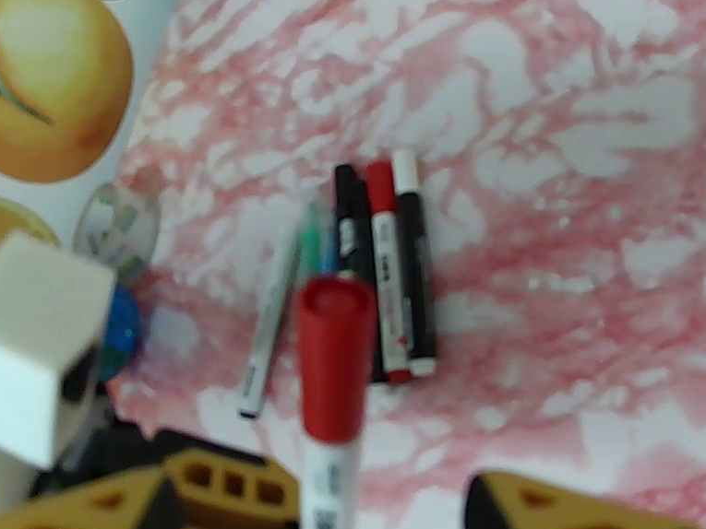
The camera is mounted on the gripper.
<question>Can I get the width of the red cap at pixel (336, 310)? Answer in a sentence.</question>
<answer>A grasp on the red cap at pixel (336, 310) requires a jaw opening of about 1.5 cm.</answer>
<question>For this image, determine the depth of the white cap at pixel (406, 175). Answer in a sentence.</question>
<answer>From where the picture was taken, the white cap at pixel (406, 175) is about 38.7 cm away.</answer>
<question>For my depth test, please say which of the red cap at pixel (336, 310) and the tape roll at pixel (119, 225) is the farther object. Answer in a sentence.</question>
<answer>In this photo, of the red cap at pixel (336, 310) and the tape roll at pixel (119, 225), the more distant one is the tape roll.</answer>
